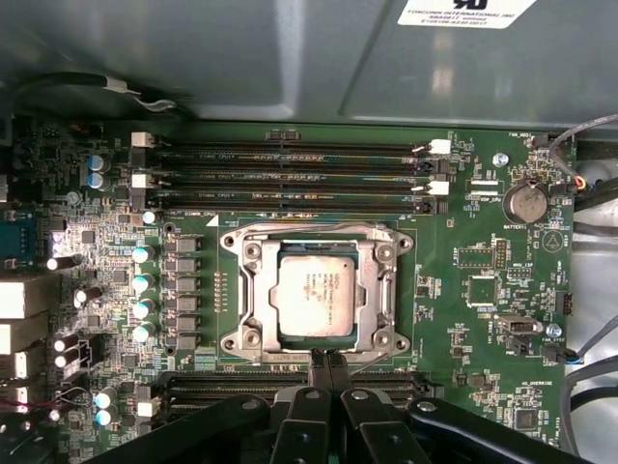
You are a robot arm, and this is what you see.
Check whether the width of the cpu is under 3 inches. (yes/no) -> yes
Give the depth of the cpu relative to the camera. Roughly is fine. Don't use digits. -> eight inches
